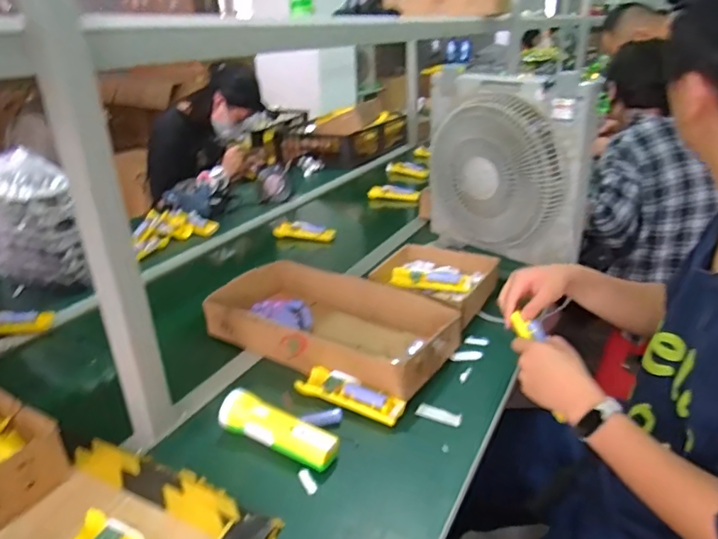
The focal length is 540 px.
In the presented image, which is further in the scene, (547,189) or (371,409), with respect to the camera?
(547,189)

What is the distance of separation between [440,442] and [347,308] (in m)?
0.409

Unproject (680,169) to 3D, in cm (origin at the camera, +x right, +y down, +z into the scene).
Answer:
(85.0, -26.5, 143.4)

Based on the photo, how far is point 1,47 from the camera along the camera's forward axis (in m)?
0.546

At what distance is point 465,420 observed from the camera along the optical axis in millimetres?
755

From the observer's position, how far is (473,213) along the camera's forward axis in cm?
116.8

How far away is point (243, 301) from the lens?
104.2cm

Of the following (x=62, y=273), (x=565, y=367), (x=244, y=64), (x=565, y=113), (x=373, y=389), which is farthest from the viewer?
(x=244, y=64)

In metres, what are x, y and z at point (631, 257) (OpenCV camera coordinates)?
(0.791, -0.034, 1.573)

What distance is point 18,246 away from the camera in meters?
1.186

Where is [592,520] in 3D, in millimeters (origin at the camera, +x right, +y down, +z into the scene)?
(313, 335, 722)

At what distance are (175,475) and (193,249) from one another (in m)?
0.813

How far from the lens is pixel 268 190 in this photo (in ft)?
5.659

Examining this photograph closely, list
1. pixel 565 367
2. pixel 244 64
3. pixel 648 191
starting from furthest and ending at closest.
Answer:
pixel 244 64
pixel 648 191
pixel 565 367

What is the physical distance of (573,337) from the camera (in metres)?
1.879

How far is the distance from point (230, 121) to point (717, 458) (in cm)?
178.9

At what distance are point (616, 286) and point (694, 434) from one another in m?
0.244

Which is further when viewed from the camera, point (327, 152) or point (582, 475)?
point (327, 152)

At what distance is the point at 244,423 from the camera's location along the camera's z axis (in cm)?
71.3

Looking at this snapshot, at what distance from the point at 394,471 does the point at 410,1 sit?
1.732 m

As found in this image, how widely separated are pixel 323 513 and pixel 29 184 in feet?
3.057

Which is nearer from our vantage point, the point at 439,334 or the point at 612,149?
the point at 439,334

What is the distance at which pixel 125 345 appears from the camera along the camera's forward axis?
0.696 m
